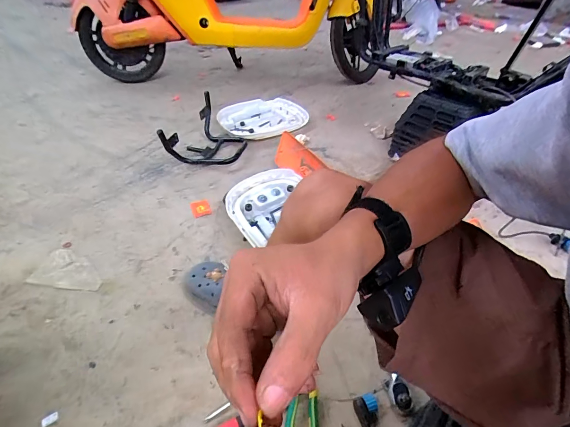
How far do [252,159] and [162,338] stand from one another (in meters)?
0.69

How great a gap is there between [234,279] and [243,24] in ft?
5.06

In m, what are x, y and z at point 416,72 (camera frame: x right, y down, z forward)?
(0.415, -0.444, 1.061)

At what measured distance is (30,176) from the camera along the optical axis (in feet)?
3.43

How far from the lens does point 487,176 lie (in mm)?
295

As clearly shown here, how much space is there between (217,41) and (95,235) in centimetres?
111.8

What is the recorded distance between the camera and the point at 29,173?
105.9 cm

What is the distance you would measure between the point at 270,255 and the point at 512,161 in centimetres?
21.8

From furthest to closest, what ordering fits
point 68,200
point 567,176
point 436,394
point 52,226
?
1. point 68,200
2. point 52,226
3. point 436,394
4. point 567,176

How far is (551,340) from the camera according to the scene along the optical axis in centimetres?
30.7

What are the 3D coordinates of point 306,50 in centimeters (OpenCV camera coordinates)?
(13.3, -102.5, 211.0)

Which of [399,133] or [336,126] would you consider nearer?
[399,133]

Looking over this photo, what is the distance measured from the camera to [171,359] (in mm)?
657

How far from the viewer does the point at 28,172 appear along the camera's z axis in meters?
1.06

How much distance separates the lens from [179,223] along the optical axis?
950mm

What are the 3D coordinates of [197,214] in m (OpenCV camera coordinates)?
(-0.253, 0.002, 0.972)

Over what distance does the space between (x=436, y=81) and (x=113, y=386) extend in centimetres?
116.5

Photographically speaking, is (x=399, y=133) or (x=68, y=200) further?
(x=399, y=133)

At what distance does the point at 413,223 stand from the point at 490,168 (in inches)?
3.30

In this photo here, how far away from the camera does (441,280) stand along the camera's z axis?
0.33 metres

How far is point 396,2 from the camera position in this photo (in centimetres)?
125.7

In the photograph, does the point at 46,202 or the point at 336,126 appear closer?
the point at 46,202

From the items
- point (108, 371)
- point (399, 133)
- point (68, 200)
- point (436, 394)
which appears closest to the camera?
point (436, 394)
